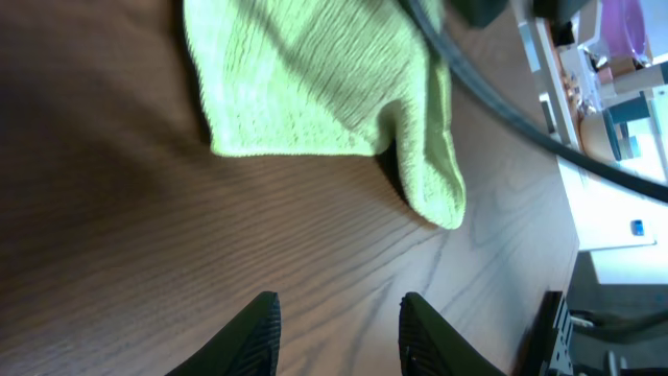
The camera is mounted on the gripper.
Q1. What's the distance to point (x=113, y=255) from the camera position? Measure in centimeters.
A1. 13.1

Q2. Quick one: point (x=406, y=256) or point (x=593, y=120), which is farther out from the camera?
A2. point (x=593, y=120)

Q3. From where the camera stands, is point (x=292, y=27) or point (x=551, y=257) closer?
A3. point (x=292, y=27)

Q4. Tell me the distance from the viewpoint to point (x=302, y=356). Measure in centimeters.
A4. 18.5

